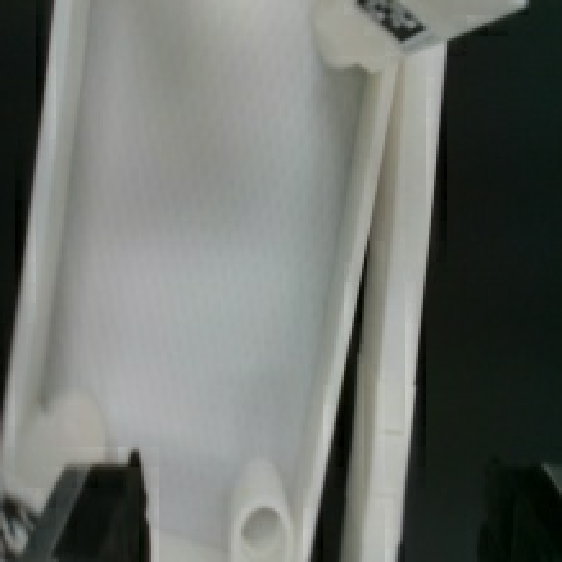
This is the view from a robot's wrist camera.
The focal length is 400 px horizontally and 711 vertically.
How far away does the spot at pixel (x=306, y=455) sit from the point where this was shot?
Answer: 0.233 m
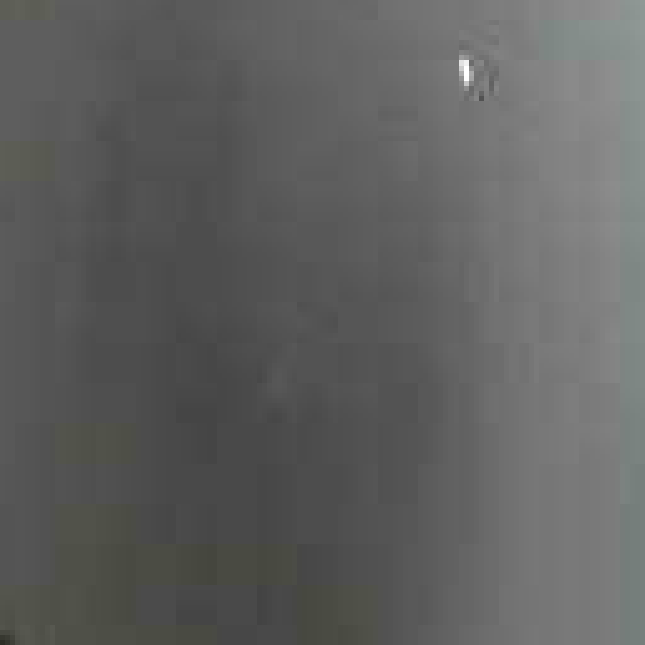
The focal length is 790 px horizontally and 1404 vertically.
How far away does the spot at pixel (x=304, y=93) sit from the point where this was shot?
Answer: 0.148 m
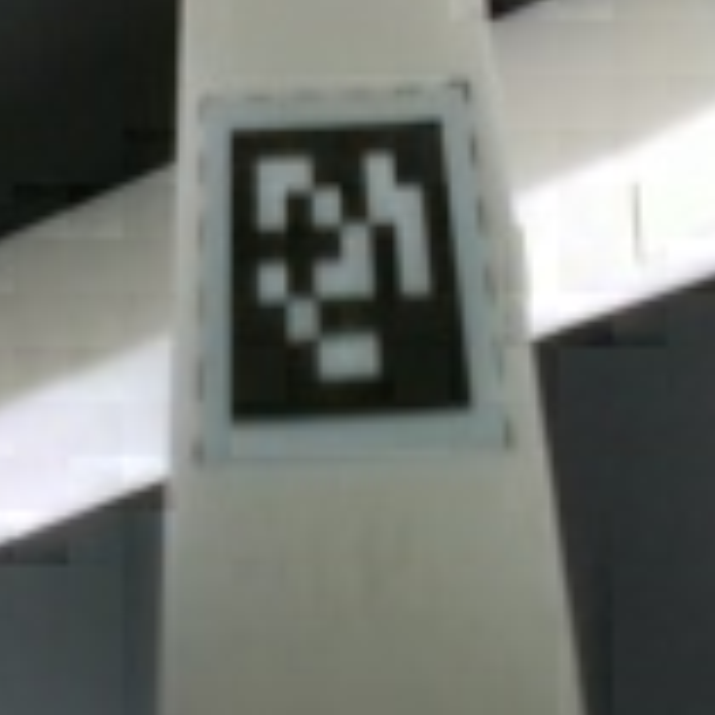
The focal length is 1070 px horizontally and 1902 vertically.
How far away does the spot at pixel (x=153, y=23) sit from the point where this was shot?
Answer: 0.206 m
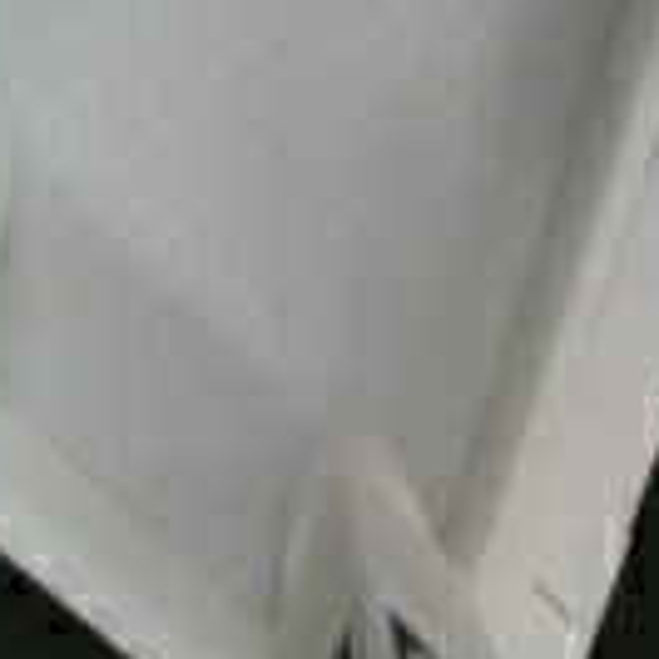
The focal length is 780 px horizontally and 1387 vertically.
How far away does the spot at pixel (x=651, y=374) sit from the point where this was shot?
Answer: 0.162 m
